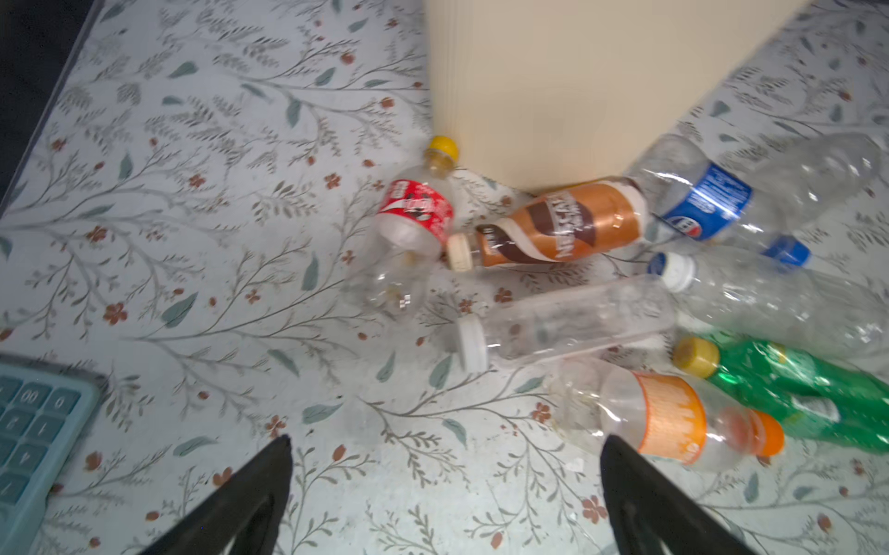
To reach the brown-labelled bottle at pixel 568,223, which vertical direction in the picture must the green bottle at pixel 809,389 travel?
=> Up.
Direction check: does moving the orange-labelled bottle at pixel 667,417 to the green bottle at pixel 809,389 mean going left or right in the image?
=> Right.
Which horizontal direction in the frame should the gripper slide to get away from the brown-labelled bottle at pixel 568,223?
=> Left.
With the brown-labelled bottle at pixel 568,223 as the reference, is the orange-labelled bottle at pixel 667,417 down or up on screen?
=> Down.
